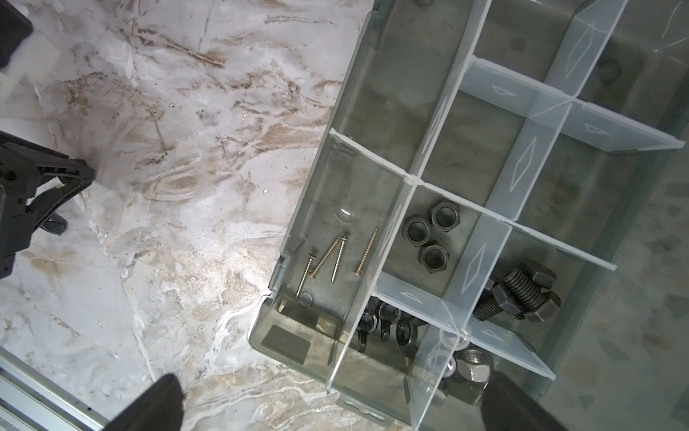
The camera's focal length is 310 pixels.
Taking depth into account, pixel (x=677, y=224) and pixel (x=404, y=49) are 23.6 centimeters apart.
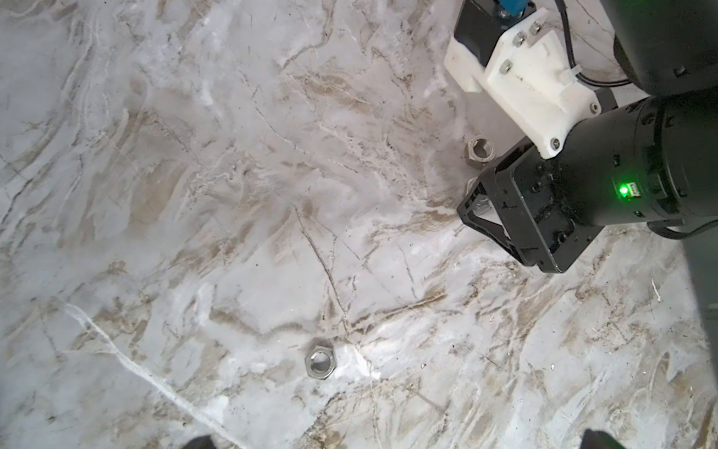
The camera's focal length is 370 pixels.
Taking depth into account, pixel (x=684, y=165) and pixel (x=271, y=206) are 26.8 centimeters apart.
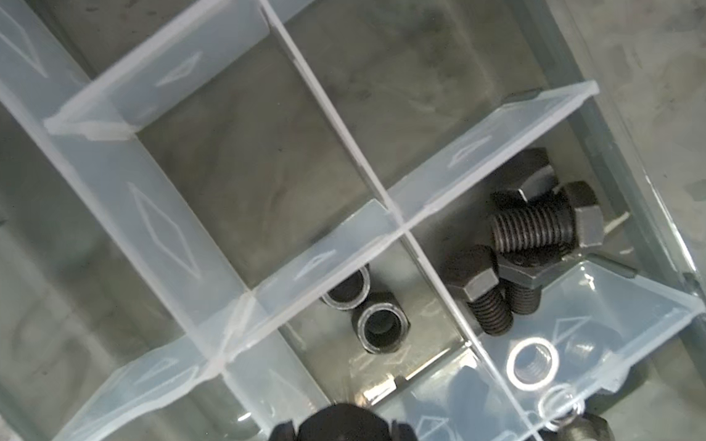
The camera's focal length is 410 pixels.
Taking depth into account, pixel (x=229, y=344) and pixel (x=636, y=327) are 12.8 centimeters apart.
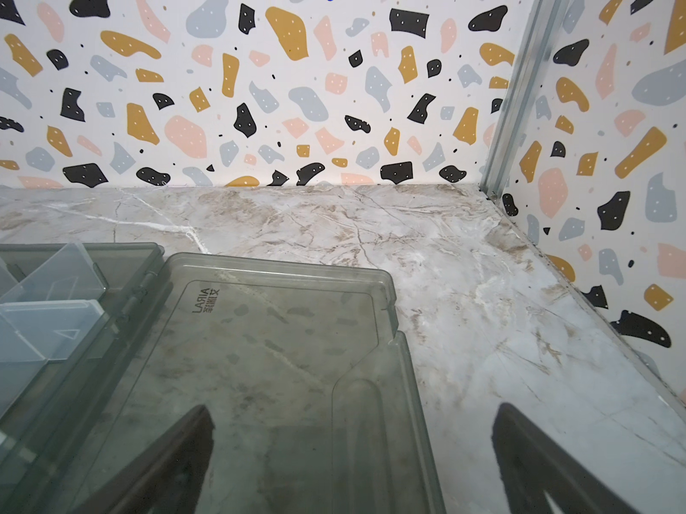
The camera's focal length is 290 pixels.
Taking depth into account, pixel (x=160, y=254) and pixel (x=15, y=409) are 12.2 centimeters apart.
